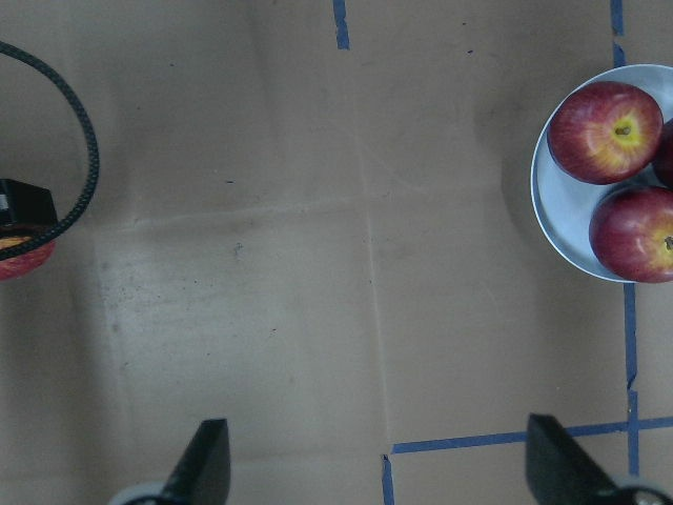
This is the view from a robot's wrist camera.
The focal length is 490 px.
1. So is point 186,213 further from the camera than 29 inches, would you say? Return a boolean.
False
2. Say the depth of point 38,361. Report lengths in inches. A rough figure will do. Just the number.
18
3. Camera distance of point 436,124? Report lengths in inches. A rough figure will do. Just the number.
17
4. Tell me the distance from the viewpoint to point 238,424. Report lengths in inches. A rough figure will do. Just the number.
19
5. How far from point 238,424 is point 256,141? Report lengths in inches. A rough figure will do. Just the number.
11
6. How far away does point 372,216 sit from the point where this was shot? Report lengths in inches. A rough figure will do. Just the number.
17
